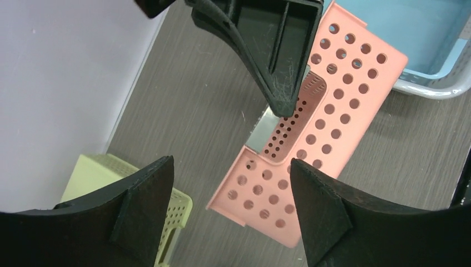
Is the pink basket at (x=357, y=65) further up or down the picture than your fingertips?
up
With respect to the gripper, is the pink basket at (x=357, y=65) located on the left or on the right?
right
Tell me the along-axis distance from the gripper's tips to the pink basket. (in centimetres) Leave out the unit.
9.3
